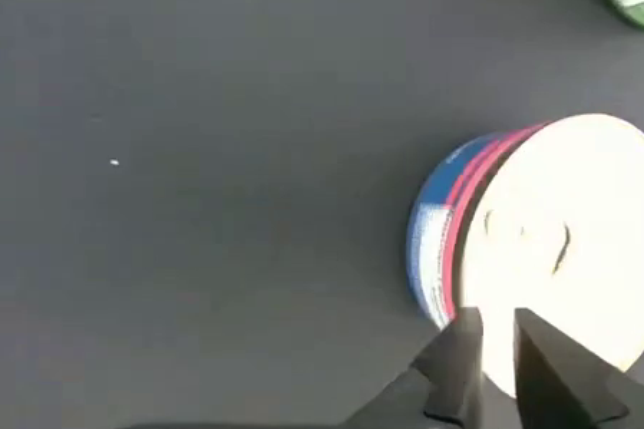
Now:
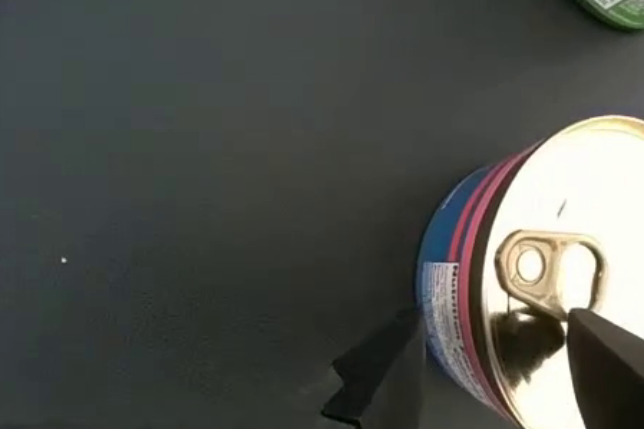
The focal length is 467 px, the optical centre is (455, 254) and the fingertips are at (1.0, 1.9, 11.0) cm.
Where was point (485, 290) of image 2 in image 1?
[468, 245]
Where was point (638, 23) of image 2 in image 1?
out of view
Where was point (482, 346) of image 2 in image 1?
[457, 289]
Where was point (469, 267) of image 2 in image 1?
[459, 226]
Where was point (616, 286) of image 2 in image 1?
[576, 258]
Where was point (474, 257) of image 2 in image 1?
[463, 218]
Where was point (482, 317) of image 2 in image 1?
[462, 267]
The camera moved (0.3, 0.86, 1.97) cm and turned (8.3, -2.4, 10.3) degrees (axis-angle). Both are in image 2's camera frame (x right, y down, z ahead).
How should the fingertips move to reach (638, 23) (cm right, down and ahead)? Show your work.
In image 1: out of view, so can't triangulate
Depth ≈ 16.6 cm
Right of the camera = (x - centre x) * depth / focal length = (638 - 455) * 16.6 / 467 = 6.5 cm
Down from the camera = (y - centre y) * depth / focal length = (23 - 254) * 16.6 / 467 = -8.2 cm
Offset = (right, down, depth) - fingertips = (6.5, -8.2, 16.6) - (1.0, 1.9, 11.0) = (5.5, -10.1, 5.6) cm
Between the fingers? no
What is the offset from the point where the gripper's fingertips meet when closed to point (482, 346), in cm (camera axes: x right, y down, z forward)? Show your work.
In image 1: (457, 289)
Lens distortion: small
Without the rotation = (457, 289) rotated by (-8.3, 2.4, -10.3) degrees = (489, 355)
Shift in y = 355 - 346 = 9 px, too small to triangulate
Depth ≈ 9.8 cm
Right of the camera = (x - centre x) * depth / focal length = (482 - 455) * 9.8 / 467 = 0.6 cm
Down from the camera = (y - centre y) * depth / focal length = (346 - 254) * 9.8 / 467 = 1.9 cm
Offset = (right, down, depth) - fingertips = (0.6, 1.9, 9.8) - (1.0, 1.9, 11.0) = (-0.4, 0.0, -1.2) cm
Between the fingers? yes
